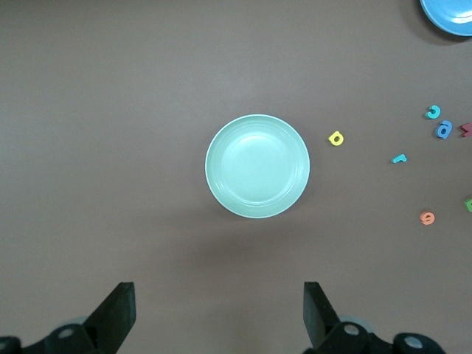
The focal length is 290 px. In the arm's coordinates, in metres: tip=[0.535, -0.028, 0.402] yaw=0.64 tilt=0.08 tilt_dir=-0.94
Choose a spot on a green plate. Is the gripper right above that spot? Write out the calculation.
Green plate: at (258, 158)
Spot straight below the gripper: (233, 177)
Gap right in the picture: about 0.050 m
Gap up in the picture: about 0.034 m
Picture right, in the arm's axes = (cos(yaw), sin(yaw)) = (cos(0.64), sin(0.64)) = (0.802, 0.597)
Picture up, in the arm's axes = (-sin(yaw), cos(yaw)) = (-0.597, 0.802)
Move = gap right * picture right + gap up * picture up = 0.050 * (0.802, 0.597) + 0.034 * (-0.597, 0.802) = (0.020, 0.057) m
New position = tip + move = (0.535, -0.028) + (0.020, 0.057) = (0.555, 0.029) m
Length of the move = sqrt(0.020^2 + 0.057^2) = 0.060 m
Lined up (within 0.02 m)? 0.060 >= 0.02, so no
